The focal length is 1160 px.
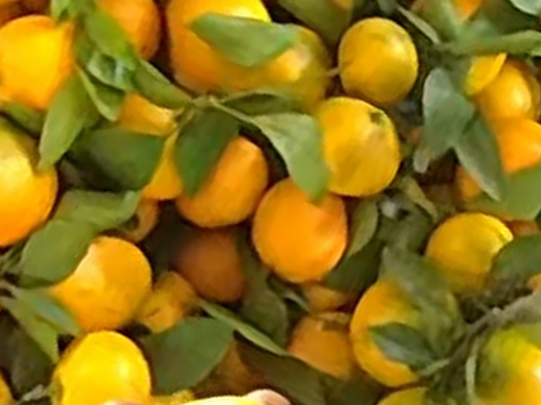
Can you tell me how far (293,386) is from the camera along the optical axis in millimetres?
653

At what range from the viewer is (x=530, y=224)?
0.695 meters

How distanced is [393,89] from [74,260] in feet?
0.667

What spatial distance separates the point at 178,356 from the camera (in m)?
0.629

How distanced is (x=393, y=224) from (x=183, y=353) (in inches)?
5.73

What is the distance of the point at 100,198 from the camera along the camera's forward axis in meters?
0.605

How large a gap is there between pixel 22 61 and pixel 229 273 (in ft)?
0.603

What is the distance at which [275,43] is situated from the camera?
2.038 ft

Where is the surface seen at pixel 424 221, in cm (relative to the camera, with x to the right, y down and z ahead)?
(9.2, 1.1, 68.3)

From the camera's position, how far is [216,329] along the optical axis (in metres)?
0.640

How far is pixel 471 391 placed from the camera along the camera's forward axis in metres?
0.622

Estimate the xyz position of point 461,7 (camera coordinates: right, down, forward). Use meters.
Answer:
(0.117, -0.119, 0.692)

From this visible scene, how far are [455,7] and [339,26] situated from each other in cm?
7.1

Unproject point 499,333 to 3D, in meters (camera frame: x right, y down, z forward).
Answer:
(0.124, 0.071, 0.619)

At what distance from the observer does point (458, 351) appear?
2.015 ft

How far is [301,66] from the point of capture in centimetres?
67.5
